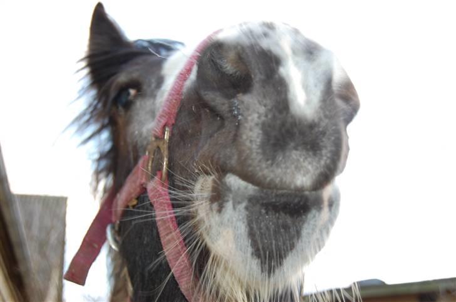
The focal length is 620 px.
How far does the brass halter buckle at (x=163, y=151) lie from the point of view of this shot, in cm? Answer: Roughly 56.6 cm.
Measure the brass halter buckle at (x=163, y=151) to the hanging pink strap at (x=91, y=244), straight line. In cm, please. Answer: Roughly 18.3 cm.
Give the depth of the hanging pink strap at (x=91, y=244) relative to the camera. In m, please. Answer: Roughly 0.686 m.
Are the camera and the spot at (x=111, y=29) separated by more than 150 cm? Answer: No.
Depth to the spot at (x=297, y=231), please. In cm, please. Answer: Roughly 46.5 cm.
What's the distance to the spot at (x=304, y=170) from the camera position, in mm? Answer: Roughly 450 mm.
